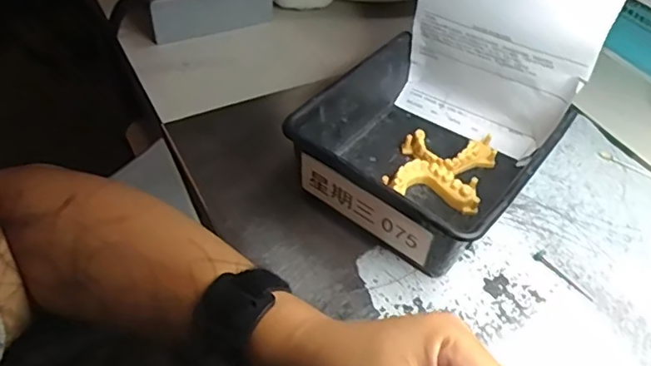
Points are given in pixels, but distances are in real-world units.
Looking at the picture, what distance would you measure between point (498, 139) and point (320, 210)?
176 millimetres

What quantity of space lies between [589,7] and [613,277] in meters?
0.197

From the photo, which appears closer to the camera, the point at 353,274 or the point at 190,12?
the point at 353,274

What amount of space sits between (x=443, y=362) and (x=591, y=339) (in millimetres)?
174

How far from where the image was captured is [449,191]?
1.439 ft

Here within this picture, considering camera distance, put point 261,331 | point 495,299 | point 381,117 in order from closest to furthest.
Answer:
point 261,331 → point 495,299 → point 381,117

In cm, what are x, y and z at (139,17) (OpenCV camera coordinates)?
(-18.6, -16.6, 55.4)

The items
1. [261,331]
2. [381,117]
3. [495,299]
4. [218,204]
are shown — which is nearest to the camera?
[261,331]

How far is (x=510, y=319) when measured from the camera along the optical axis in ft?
1.249

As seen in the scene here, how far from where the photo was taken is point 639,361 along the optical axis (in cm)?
36.4

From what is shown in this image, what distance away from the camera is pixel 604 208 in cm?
45.8

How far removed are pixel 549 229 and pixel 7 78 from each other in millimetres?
608

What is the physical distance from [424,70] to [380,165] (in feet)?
0.372

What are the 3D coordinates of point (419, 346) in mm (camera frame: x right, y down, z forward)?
(44, 76, 257)

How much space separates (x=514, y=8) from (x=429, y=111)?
125 millimetres

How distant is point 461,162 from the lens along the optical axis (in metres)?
0.463

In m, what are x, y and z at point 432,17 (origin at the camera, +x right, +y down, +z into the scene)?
(0.091, -0.140, 0.471)

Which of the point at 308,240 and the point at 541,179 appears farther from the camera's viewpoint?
the point at 541,179

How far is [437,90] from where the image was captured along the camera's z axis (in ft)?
1.700

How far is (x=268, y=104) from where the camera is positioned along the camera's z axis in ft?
1.696

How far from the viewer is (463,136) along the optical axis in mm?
502

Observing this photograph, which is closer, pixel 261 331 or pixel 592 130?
pixel 261 331

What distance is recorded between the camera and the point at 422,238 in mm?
378
